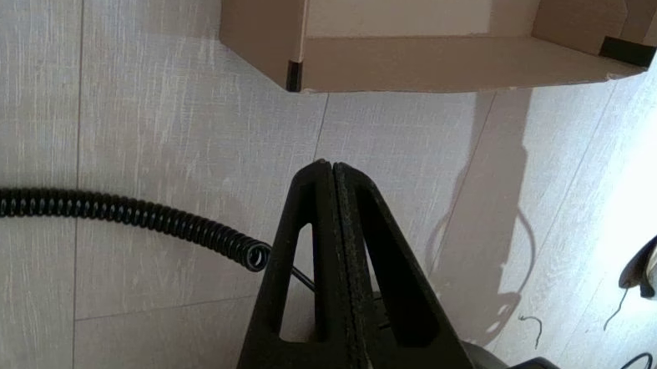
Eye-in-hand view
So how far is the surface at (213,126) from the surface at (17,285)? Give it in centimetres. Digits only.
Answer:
19.1
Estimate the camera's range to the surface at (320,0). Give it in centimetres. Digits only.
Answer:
41.1
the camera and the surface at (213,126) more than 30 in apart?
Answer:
no
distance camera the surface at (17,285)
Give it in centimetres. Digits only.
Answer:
38.6
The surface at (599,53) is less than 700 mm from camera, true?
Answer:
yes
